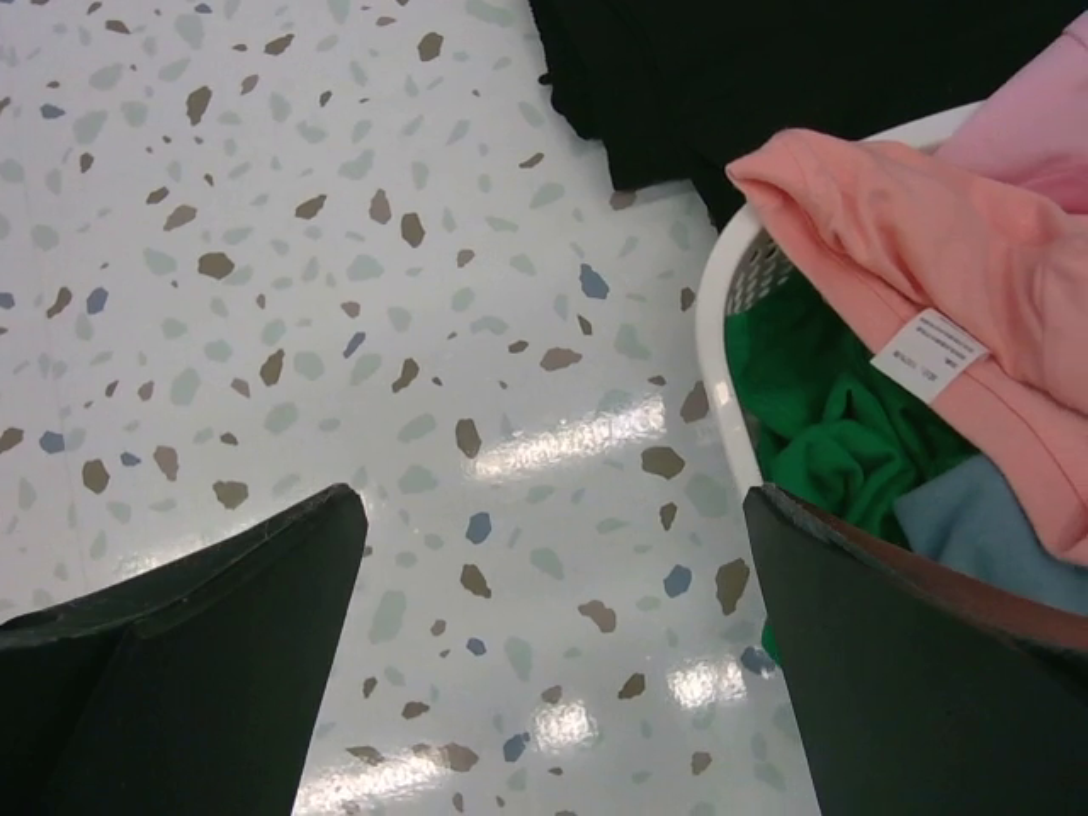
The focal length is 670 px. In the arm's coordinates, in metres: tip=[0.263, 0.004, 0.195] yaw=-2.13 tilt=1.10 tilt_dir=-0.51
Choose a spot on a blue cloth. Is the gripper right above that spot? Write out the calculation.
Blue cloth: at (961, 519)
Going straight down, the gripper lands at: (593, 538)
Error right in the picture ~ 0.117 m
Error up in the picture ~ -0.001 m
Picture right, in the arm's axes = (cos(yaw), sin(yaw)) = (cos(-2.13), sin(-2.13)) = (-0.531, -0.848)
Picture up, in the arm's axes = (-sin(yaw), cos(yaw)) = (0.848, -0.531)
Move = error right * picture right + error up * picture up = 0.117 * (-0.531, -0.848) + (-0.001) * (0.848, -0.531) = (-0.063, -0.099) m
Target = tip + move = (0.263, 0.004) + (-0.063, -0.099) = (0.200, -0.095) m
Length of the move = sqrt((-0.063)**2 + (-0.099)**2) = 0.117 m
Lined up (within 0.02 m)? 0.117 >= 0.02, so no
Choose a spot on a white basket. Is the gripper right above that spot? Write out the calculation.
White basket: at (745, 271)
Going straight down, the gripper lands at: (593, 538)
Error right in the picture ~ 0.066 m
Error up in the picture ~ 0.102 m
Picture right, in the arm's axes = (cos(yaw), sin(yaw)) = (cos(-2.13), sin(-2.13)) = (-0.531, -0.848)
Picture up, in the arm's axes = (-sin(yaw), cos(yaw)) = (0.848, -0.531)
Move = error right * picture right + error up * picture up = 0.066 * (-0.531, -0.848) + 0.102 * (0.848, -0.531) = (0.051, -0.110) m
Target = tip + move = (0.263, 0.004) + (0.051, -0.110) = (0.314, -0.106) m
Length of the move = sqrt(0.051**2 + (-0.110)**2) = 0.121 m
Lined up (within 0.02 m)? 0.121 >= 0.02, so no
